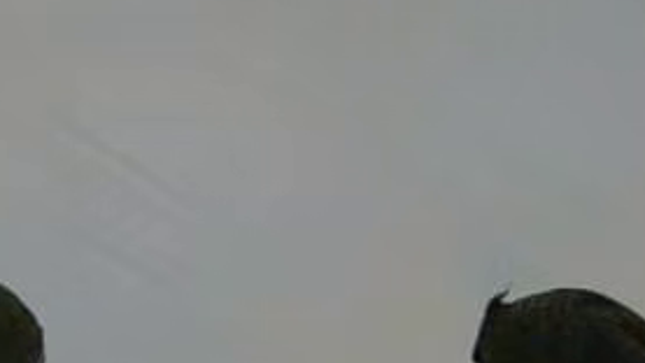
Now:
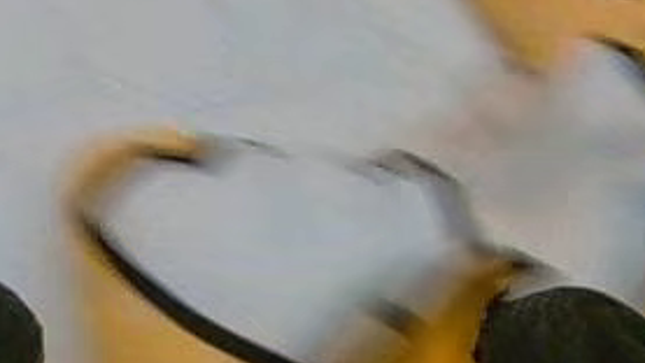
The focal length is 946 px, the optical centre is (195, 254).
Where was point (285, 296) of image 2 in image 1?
out of view
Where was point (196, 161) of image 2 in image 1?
out of view
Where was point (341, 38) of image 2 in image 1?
out of view
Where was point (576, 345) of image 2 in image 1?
on the gripper
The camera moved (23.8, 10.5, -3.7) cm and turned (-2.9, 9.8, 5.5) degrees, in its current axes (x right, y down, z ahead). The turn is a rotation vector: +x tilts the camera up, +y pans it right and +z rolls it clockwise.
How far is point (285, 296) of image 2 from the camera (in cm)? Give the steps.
Same point in image 1: out of view, so can't triangulate
Depth by eye ≈ 24.7 cm
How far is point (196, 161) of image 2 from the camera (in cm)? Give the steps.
Same point in image 1: out of view, so can't triangulate
Depth by eye ≈ 27.4 cm
